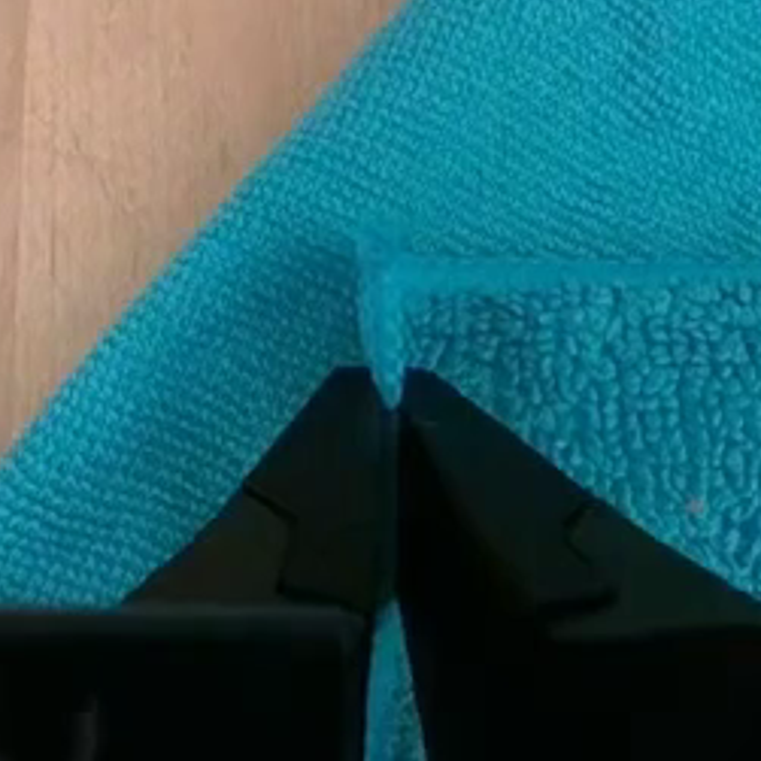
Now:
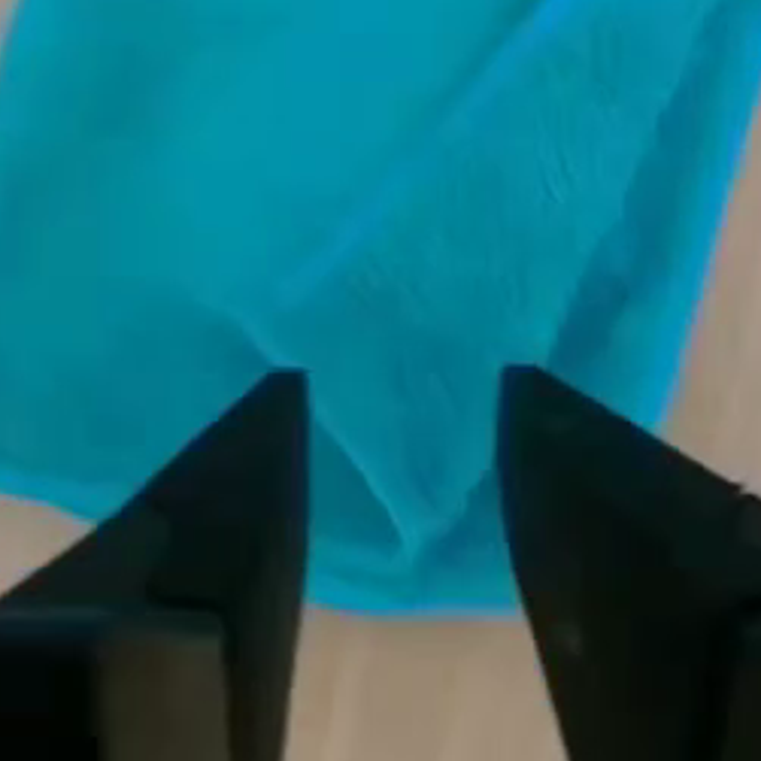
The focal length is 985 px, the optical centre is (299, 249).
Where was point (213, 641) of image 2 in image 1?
on the gripper
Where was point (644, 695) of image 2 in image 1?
on the gripper
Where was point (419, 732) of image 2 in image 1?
out of view
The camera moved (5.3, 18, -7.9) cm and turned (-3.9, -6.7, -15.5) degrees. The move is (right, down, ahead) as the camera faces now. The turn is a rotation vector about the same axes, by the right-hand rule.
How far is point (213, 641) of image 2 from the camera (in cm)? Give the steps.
Same point in image 1: it moves with the camera, so can't triangulate
Depth ≈ 5.4 cm
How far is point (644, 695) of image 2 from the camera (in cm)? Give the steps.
Same point in image 1: it moves with the camera, so can't triangulate
Depth ≈ 6.8 cm
